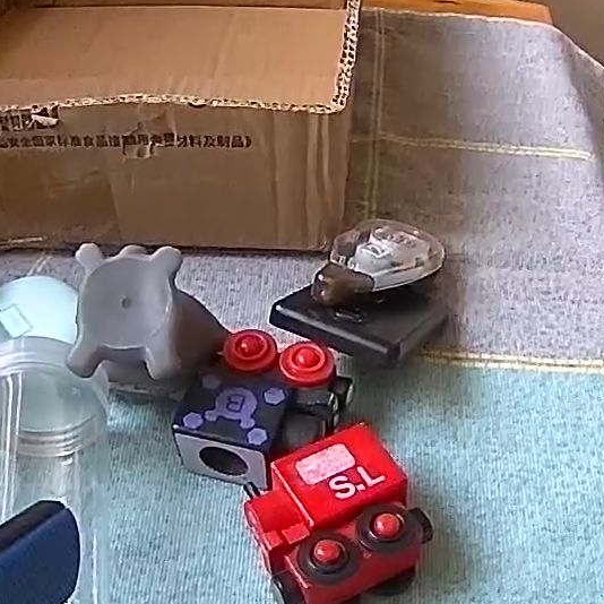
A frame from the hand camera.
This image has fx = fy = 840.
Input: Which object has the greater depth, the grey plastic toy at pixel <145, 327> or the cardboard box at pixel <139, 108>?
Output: the cardboard box
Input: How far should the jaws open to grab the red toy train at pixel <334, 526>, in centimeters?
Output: 5.0 cm
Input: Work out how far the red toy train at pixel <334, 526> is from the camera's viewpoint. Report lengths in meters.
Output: 0.250 m
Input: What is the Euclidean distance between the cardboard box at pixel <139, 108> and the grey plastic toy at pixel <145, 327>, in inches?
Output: 3.9 in
